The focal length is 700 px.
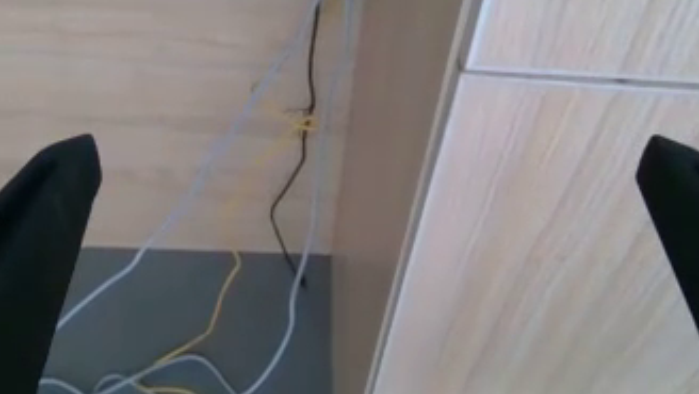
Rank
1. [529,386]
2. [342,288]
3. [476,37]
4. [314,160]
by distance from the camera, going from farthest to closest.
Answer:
1. [314,160]
2. [342,288]
3. [529,386]
4. [476,37]

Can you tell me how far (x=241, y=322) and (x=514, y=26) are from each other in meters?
0.92

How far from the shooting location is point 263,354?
46.19 inches

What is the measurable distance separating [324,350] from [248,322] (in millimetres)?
137

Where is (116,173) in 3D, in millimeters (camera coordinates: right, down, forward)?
(-380, -37, 1161)

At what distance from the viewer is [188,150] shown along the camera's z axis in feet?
3.68

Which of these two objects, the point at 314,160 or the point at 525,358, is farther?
the point at 314,160

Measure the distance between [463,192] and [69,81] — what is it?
744 mm

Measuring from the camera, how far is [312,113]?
1062 millimetres

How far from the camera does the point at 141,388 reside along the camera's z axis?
3.676ft

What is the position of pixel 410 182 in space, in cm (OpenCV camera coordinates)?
(4.4, -1.0, 52.0)

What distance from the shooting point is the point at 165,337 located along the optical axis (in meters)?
1.18

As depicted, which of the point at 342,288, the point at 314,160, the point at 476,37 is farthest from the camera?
the point at 314,160

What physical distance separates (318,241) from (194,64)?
42.0 cm

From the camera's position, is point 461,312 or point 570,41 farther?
point 461,312

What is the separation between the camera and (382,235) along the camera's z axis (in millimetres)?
654

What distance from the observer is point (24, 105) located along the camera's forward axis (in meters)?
1.05

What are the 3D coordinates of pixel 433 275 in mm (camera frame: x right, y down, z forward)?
(64, 60, 546)

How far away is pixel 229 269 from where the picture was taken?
1.26 m

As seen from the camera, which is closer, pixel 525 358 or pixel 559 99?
pixel 559 99

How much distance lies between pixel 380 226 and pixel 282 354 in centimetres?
57.0

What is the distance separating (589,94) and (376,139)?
1.093 ft

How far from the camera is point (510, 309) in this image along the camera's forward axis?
58.5 cm
